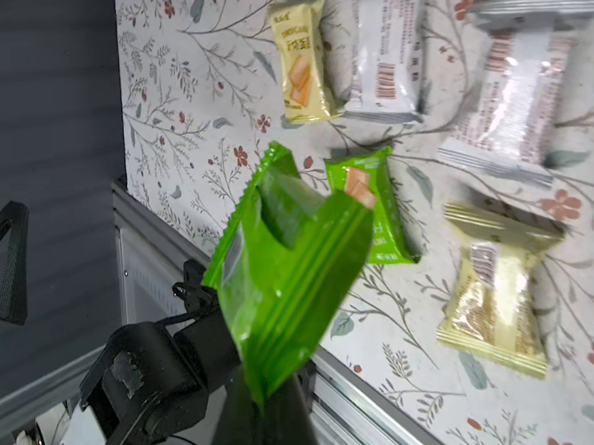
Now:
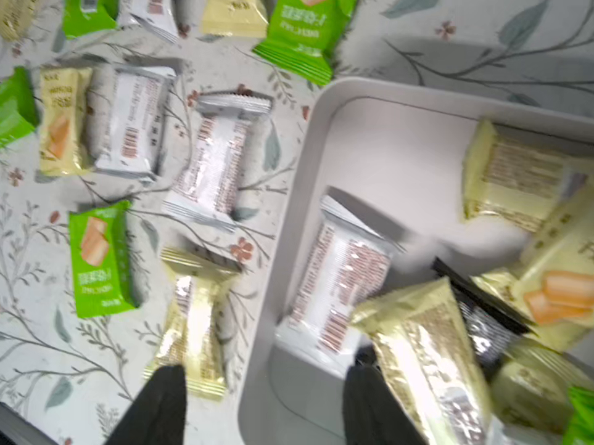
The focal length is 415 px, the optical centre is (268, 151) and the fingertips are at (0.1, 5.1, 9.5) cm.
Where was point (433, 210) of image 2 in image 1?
out of view
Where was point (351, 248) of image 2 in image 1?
out of view
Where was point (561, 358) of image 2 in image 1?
out of view
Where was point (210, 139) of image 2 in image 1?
[508, 68]
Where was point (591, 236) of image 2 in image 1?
out of view
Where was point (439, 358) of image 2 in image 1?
out of view
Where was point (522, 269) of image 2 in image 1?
out of view
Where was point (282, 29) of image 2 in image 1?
out of view
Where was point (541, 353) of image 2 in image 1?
out of view
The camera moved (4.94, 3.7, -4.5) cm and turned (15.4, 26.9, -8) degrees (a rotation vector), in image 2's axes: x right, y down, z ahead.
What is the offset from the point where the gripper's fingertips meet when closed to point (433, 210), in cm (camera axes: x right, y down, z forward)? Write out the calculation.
Same point in image 1: out of view, so can't triangulate
Depth ≈ 23.4 cm
Right of the camera ≈ 9.3 cm
Down from the camera ≈ 3.1 cm
From the fingertips = (right, down, depth) - fingertips = (9.3, 3.1, 23.4) - (0.1, 5.1, 9.5) = (9.2, -2.0, 13.9) cm
If I closed now, would that point be between the fingertips? no
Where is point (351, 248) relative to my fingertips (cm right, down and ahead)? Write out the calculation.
Same point in image 1: out of view, so can't triangulate
Depth ≈ 23.3 cm
Right of the camera ≈ 4.6 cm
Down from the camera ≈ 5.1 cm
From the fingertips = (right, down, depth) - fingertips = (4.6, 5.1, 23.3) - (0.1, 5.1, 9.5) = (4.5, 0.0, 13.8) cm
If I closed now, would that point be between the fingertips? no
